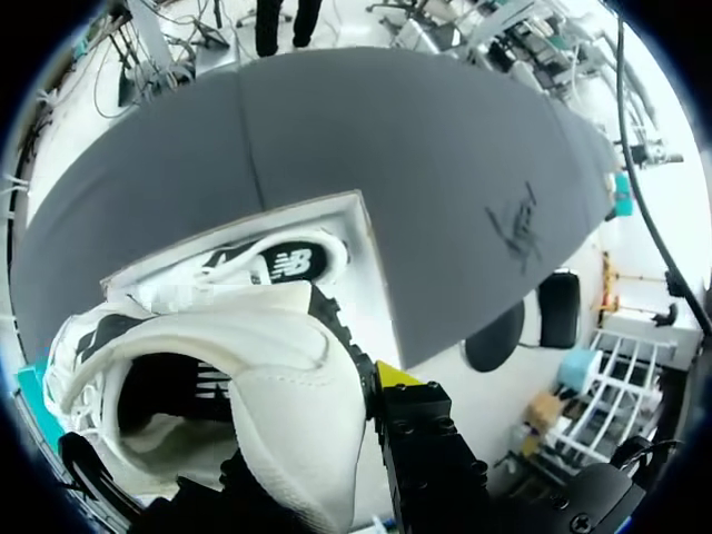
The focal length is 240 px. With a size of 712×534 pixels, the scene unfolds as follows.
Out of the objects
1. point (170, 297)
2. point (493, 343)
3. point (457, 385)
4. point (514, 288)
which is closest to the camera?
point (170, 297)

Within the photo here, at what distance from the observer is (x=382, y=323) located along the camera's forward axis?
279 mm

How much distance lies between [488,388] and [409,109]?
1.917m

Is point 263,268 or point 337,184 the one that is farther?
point 337,184

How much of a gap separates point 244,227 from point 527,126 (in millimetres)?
851

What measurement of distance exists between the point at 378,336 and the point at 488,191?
0.407 m

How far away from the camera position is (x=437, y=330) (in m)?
0.419

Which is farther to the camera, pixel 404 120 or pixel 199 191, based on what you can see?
pixel 404 120

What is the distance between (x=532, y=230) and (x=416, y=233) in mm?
385

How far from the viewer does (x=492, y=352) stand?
0.733 metres

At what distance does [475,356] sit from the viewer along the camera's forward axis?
709 millimetres

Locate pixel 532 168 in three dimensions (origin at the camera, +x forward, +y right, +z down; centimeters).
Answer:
(49.8, 51.6, -31.1)

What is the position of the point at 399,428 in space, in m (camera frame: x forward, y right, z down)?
(0.069, 0.015, 0.055)

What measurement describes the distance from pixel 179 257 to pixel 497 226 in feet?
1.938

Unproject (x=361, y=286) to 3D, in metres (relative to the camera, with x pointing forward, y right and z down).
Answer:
(0.277, 0.004, 0.015)

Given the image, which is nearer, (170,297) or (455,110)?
(170,297)

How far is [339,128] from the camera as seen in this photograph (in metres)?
0.348

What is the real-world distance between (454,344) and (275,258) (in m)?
0.374

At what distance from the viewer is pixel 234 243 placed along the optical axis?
252 millimetres

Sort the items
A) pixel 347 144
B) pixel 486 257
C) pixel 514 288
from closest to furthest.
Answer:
pixel 347 144 → pixel 486 257 → pixel 514 288

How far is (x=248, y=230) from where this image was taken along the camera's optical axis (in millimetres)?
249

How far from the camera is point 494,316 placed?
46.6 centimetres

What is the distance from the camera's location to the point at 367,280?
0.901ft
